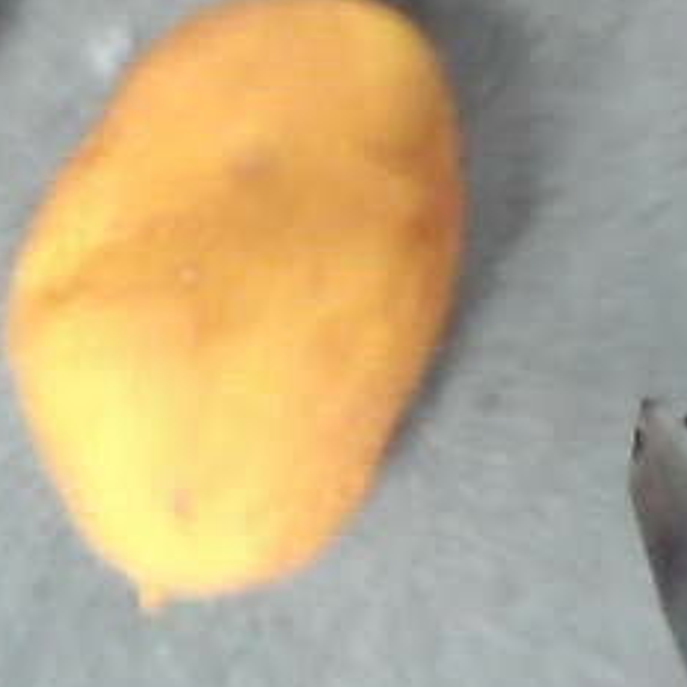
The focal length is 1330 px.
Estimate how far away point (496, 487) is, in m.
0.225
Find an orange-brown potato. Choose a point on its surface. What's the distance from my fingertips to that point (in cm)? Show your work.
Where the fingertips would meet: pixel (173, 434), depth ≈ 13.4 cm
Orange-brown potato: pixel (241, 256), depth ≈ 18.5 cm
Ahead = object depth - fingertip depth = 18.5 - 13.4 = 5.1 cm
Right of the fingertips ≈ 0.9 cm
Down from the fingertips ≈ -1.5 cm
Straight-line distance = √(ahead² + right² + down²) = √(5.1² + 0.9² + (-1.5)²) = 5.4 cm
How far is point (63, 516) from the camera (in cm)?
24.7
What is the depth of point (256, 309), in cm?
18.3
